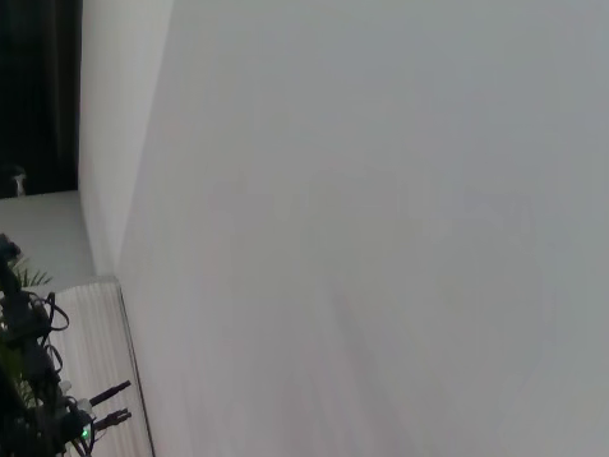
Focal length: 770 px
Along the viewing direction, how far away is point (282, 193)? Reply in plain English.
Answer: 1398 mm or so.
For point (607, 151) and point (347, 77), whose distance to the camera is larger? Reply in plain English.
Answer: I think point (347, 77).
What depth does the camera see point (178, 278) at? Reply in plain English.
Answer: It's about 2379 mm away.
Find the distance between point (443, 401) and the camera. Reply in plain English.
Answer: Somewhere near 968 mm.
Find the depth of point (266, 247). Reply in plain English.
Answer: Estimated at 1529 mm.
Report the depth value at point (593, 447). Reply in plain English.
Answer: 725 mm.
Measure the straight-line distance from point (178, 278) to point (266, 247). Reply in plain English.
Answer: Around 914 mm, point to point.
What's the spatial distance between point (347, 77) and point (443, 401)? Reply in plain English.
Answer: Roughly 460 mm in a straight line.
